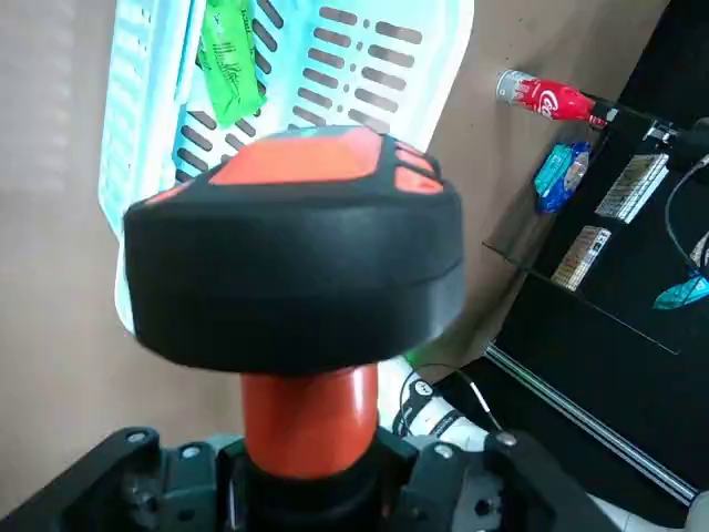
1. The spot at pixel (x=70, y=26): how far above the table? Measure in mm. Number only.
0
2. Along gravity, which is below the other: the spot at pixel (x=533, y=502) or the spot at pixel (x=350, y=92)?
spot at pixel (x=350, y=92)
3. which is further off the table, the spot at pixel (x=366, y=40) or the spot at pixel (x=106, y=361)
spot at pixel (x=366, y=40)
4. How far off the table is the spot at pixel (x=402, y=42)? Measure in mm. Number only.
114
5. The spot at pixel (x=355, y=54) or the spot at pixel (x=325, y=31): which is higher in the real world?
spot at pixel (x=355, y=54)
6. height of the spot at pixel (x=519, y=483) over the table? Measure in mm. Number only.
401
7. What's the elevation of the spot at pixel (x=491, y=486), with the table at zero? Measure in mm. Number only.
396
